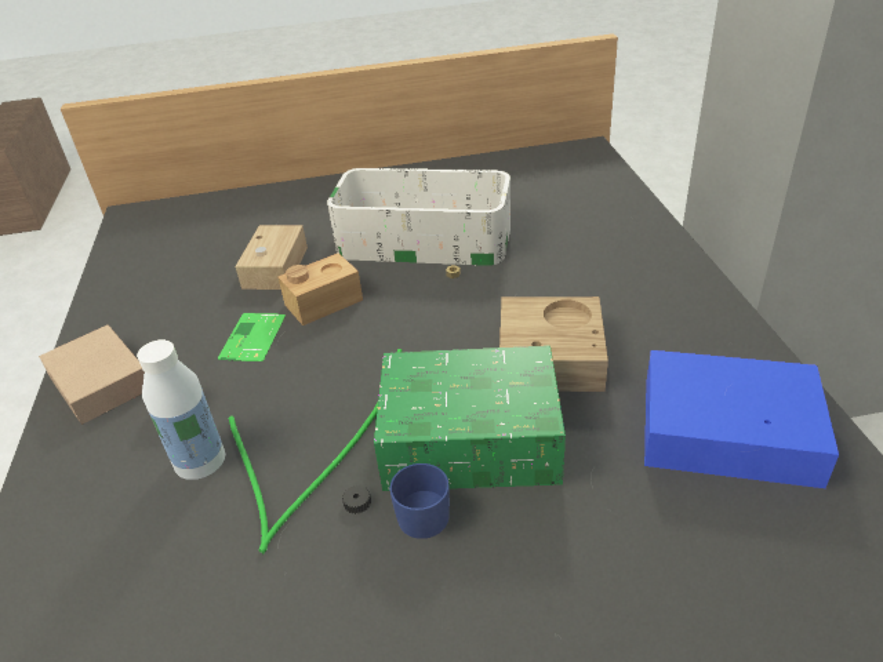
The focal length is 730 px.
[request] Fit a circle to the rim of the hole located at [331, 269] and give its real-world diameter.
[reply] Approximately 1 in.
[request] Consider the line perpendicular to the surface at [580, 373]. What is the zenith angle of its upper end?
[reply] Approximately 90°.
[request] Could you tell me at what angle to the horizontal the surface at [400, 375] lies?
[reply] Approximately 0°.
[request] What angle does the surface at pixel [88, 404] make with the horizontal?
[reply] Approximately 89°.
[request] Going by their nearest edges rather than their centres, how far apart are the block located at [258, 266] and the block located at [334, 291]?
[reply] Approximately 1 in.
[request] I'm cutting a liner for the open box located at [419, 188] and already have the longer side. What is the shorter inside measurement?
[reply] Approximately 4 in.
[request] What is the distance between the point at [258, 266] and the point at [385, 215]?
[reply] Approximately 7 in.
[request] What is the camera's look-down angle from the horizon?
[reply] Approximately 39°.
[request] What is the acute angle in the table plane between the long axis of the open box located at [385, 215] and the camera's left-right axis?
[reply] Approximately 10°.
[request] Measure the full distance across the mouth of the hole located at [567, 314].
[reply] Approximately 2 in.
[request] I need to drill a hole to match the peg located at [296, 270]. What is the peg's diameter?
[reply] Approximately 1 in.
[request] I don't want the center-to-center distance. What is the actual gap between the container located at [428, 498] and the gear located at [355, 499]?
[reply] Approximately 1 in.
